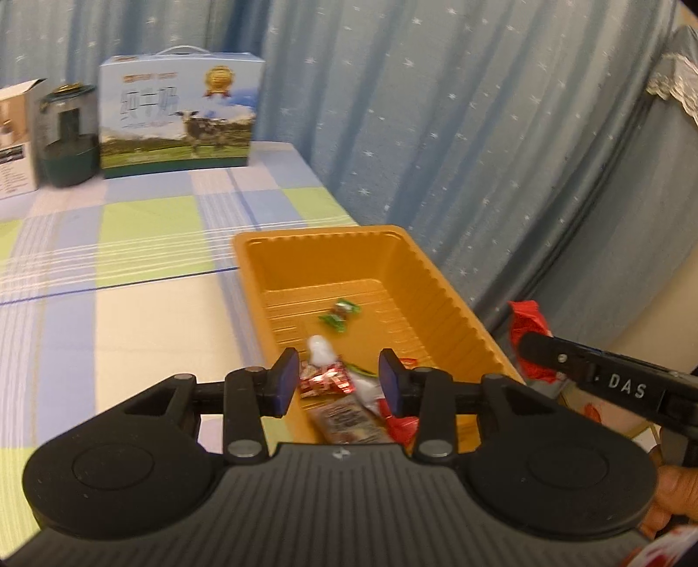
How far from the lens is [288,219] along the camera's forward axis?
474 mm

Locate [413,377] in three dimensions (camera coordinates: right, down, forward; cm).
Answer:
(2.4, 3.3, 10.0)

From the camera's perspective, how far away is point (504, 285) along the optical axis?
1.242 meters

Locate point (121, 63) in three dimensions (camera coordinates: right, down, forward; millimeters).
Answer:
(-329, -320, 327)

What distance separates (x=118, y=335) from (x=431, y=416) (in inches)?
12.05

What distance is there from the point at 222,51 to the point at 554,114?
35.54 inches

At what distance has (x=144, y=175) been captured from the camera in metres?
0.467

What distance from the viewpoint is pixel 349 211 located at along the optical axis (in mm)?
918

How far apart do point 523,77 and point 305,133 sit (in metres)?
0.640

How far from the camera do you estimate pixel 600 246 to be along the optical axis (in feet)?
2.565

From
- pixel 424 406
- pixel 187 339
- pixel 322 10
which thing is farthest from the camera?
pixel 322 10

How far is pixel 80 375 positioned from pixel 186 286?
0.510 ft

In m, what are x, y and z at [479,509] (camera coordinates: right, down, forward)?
(0.024, 0.040, 0.041)

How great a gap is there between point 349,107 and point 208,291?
58.1 centimetres

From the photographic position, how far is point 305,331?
1.093 feet

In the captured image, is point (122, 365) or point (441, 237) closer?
point (122, 365)

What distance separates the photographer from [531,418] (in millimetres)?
64

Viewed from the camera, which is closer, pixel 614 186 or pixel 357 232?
pixel 357 232

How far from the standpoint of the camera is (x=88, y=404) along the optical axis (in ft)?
0.666

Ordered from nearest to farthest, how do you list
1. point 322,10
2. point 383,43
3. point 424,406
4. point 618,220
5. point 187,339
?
point 424,406
point 187,339
point 322,10
point 383,43
point 618,220

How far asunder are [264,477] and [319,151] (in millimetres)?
803

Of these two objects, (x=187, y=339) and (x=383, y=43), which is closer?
(x=187, y=339)

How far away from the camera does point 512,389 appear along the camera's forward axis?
0.083m
